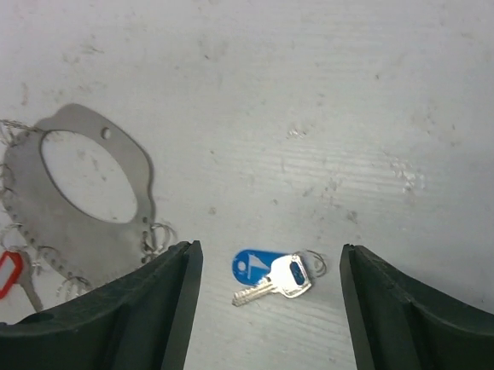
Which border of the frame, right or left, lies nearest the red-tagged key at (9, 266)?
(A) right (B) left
B
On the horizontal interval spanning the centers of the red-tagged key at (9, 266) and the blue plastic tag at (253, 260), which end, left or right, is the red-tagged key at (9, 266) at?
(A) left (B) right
A
